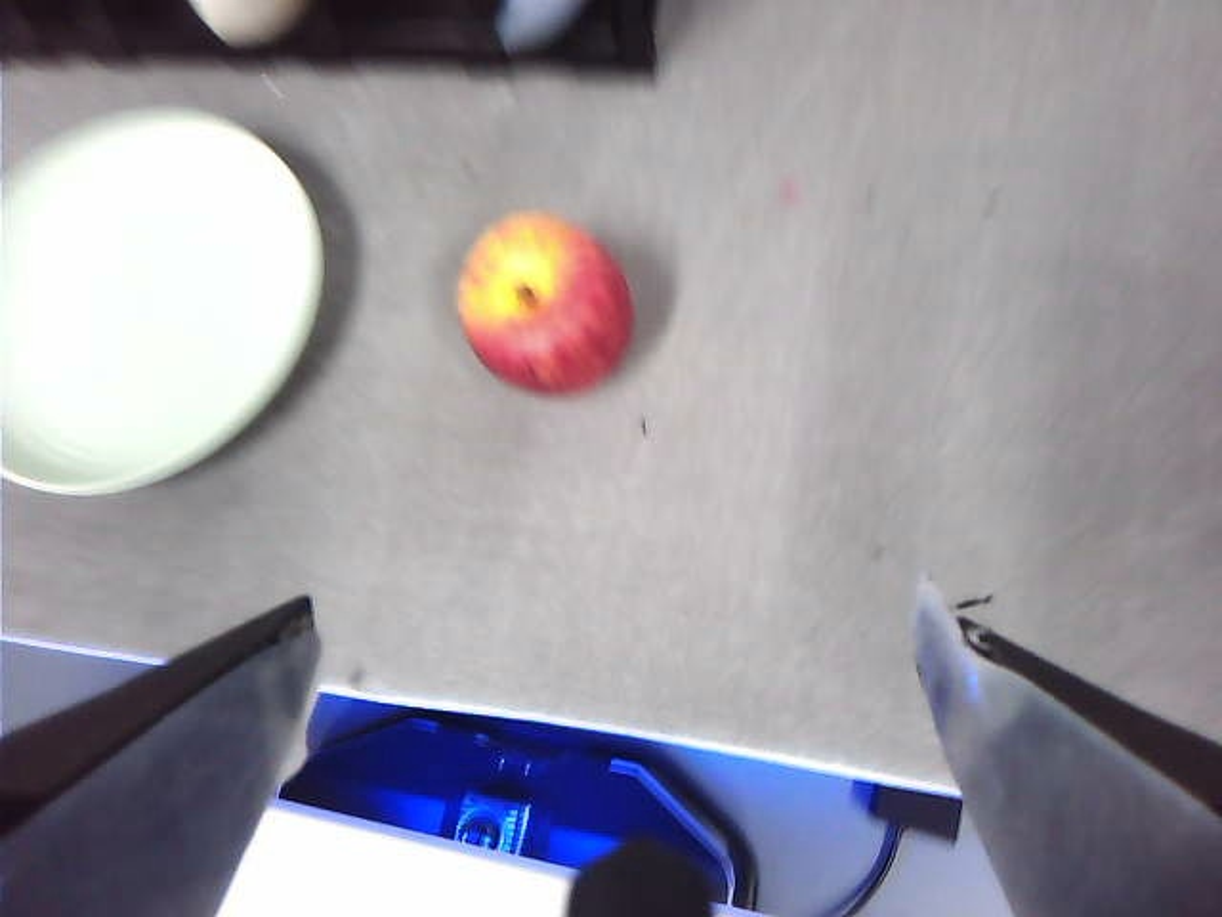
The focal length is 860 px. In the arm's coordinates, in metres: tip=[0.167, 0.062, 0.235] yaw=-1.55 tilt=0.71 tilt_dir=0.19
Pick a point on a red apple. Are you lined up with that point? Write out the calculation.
Red apple: pixel (543, 298)
Going straight down, the gripper lands at: (697, 699)
Offset right in the picture ~ -0.056 m
Offset up in the picture ~ 0.149 m
Picture right, in the arm's axes = (cos(yaw), sin(yaw)) = (cos(-1.55), sin(-1.55)) = (0.021, -1.000)
Picture up, in the arm's axes = (-sin(yaw), cos(yaw)) = (1.000, 0.021)
Move = offset right * picture right + offset up * picture up = -0.056 * (0.021, -1.000) + 0.149 * (1.000, 0.021) = (0.148, 0.059) m
New position = tip + move = (0.167, 0.062) + (0.148, 0.059) = (0.315, 0.121) m
Length of the move = sqrt(0.148**2 + 0.059**2) = 0.159 m
Lined up (within 0.02 m)? 0.159 >= 0.02, so no
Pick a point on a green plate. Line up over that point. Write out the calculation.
Green plate: pixel (136, 291)
Going straight down, the gripper lands at: (697, 699)
Offset right in the picture ~ -0.282 m
Offset up in the picture ~ 0.198 m
Picture right, in the arm's axes = (cos(yaw), sin(yaw)) = (cos(-1.55), sin(-1.55)) = (0.021, -1.000)
Picture up, in the arm's axes = (-sin(yaw), cos(yaw)) = (1.000, 0.021)
Move = offset right * picture right + offset up * picture up = -0.282 * (0.021, -1.000) + 0.198 * (1.000, 0.021) = (0.192, 0.286) m
New position = tip + move = (0.167, 0.062) + (0.192, 0.286) = (0.359, 0.348) m
Length of the move = sqrt(0.192**2 + 0.286**2) = 0.344 m
Lined up before the move (within 0.02 m)? 0.344 >= 0.02, so no
